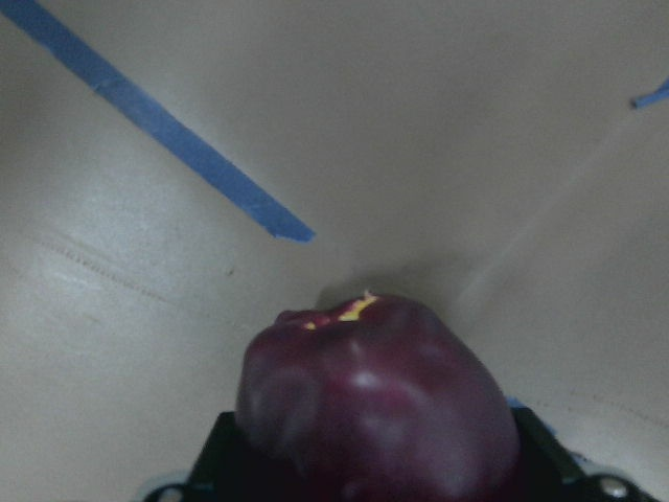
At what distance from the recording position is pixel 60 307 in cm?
17.2

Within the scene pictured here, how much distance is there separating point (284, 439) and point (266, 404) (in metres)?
0.012

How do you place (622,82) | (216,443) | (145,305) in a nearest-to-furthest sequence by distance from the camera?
(216,443) < (622,82) < (145,305)

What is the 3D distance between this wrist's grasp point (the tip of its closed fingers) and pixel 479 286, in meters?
0.059

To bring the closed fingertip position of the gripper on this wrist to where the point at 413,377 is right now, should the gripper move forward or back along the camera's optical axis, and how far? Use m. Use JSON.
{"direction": "back", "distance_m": 0.020}

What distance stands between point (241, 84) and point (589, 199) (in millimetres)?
118

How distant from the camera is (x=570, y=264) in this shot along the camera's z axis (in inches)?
6.34

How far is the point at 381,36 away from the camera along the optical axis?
151 millimetres

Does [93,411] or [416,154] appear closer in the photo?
[416,154]

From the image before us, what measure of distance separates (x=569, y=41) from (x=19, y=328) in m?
0.209

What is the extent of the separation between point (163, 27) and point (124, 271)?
81 millimetres

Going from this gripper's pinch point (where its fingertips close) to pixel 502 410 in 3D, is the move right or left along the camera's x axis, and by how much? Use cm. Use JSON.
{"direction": "right", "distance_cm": 3.9}

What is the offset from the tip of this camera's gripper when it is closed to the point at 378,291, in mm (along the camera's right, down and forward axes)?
(3, -44, 6)

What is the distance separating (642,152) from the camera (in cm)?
15.4

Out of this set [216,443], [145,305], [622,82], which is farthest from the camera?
[145,305]

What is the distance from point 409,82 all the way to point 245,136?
55 millimetres

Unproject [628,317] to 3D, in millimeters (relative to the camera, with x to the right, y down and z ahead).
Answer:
(98, 22, 163)

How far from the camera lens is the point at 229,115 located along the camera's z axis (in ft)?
0.516

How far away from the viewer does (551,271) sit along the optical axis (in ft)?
0.530

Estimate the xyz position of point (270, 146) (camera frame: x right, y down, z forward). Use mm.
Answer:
(-22, -34, 159)

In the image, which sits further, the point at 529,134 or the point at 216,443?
the point at 529,134

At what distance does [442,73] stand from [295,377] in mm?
104

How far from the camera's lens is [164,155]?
0.161 metres

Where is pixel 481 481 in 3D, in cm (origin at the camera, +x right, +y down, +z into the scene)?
(4.0, 6.3, 13.3)

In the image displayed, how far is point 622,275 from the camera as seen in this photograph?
0.161 m

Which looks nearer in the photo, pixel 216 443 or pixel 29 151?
pixel 216 443

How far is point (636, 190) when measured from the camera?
0.156 meters
